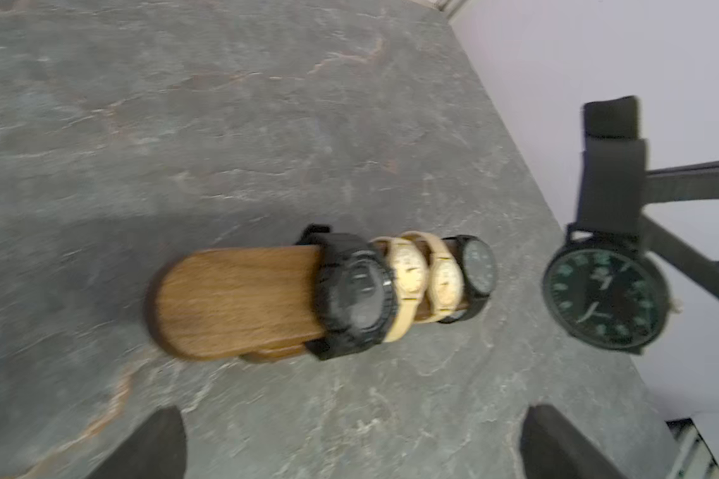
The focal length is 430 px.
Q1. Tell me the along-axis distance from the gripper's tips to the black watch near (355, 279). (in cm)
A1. 12.9 cm

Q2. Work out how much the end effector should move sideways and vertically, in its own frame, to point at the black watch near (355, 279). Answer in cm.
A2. Right: 0.5 cm, then down: 6.0 cm

